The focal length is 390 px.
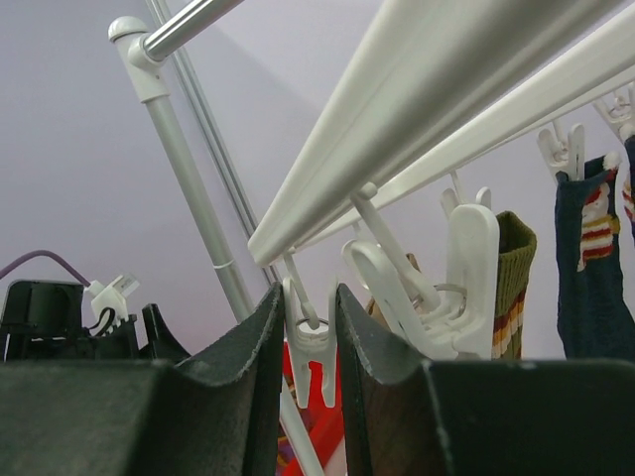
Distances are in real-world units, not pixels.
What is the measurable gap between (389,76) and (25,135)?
31.63 inches

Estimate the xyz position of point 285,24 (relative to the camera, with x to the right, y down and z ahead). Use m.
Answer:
(-0.053, -0.376, 0.673)

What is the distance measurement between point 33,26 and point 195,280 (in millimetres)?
565

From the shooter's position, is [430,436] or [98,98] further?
[98,98]

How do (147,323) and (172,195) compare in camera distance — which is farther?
(172,195)

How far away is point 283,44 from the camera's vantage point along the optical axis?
2.279ft

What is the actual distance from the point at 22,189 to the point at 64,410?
807 millimetres

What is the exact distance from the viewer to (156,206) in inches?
32.69

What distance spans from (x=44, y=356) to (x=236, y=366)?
1.394ft

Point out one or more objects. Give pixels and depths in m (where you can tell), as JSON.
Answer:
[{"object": "navy sock", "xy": [593, 263], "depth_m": 0.268}, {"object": "small white clip", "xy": [313, 342], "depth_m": 0.150}, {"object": "olive striped sock", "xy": [511, 283]}]

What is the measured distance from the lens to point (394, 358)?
0.256ft

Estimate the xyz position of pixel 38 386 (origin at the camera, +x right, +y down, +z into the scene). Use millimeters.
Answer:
(-24, 13, 33)

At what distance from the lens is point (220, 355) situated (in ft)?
0.268

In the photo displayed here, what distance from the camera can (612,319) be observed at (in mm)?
264

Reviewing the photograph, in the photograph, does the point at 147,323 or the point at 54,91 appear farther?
the point at 54,91

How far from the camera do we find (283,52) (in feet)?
2.304

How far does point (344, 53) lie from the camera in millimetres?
626

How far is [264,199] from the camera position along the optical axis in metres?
0.926
